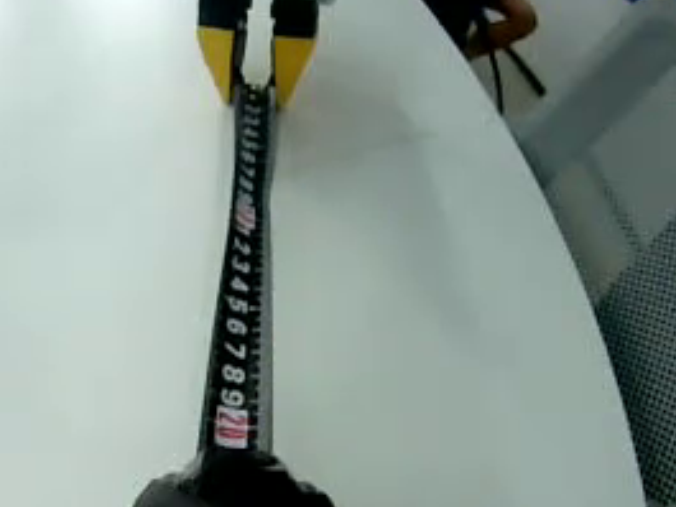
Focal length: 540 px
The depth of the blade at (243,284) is 0.21 m.
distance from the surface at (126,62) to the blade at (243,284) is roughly 0.21 m
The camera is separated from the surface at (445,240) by 0.26 m.
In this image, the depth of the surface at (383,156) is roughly 0.30 m.
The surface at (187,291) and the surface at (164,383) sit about 0.04 m from each other.
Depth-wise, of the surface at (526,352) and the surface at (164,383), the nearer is the surface at (164,383).
